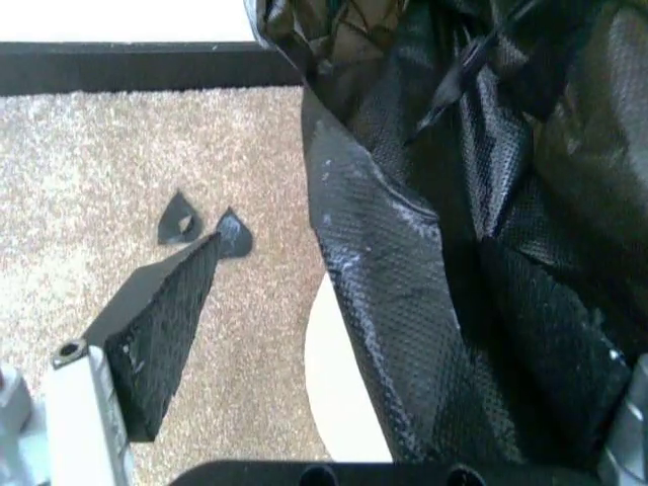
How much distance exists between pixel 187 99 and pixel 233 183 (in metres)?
0.104

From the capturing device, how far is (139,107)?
0.391 m

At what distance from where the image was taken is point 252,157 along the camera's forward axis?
41.1cm

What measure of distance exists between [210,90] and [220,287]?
197 millimetres

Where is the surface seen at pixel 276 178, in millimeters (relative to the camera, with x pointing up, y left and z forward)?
(63, 56, 411)

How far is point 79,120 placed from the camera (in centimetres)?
36.9

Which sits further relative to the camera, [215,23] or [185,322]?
[215,23]

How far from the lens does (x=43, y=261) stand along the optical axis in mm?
322

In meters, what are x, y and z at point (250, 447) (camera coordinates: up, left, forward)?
(-0.149, 0.070, 0.323)

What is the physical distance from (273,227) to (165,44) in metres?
0.198

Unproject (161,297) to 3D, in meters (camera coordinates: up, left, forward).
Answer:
(-0.010, 0.042, 0.086)

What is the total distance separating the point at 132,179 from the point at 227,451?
9.59 inches

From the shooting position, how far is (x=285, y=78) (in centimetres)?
44.4

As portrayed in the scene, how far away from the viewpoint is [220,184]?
1.281 ft

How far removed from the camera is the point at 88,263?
0.332m

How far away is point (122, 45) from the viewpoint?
354mm

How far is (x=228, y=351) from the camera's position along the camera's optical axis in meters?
0.342

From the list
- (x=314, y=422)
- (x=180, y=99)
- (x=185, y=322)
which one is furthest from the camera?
(x=180, y=99)

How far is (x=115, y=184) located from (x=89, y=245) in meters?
0.057

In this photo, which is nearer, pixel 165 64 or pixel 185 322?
pixel 185 322

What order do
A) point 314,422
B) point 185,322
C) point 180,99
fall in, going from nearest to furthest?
1. point 185,322
2. point 314,422
3. point 180,99

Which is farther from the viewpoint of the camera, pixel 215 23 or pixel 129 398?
pixel 215 23

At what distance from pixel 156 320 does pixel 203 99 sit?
15.03 inches
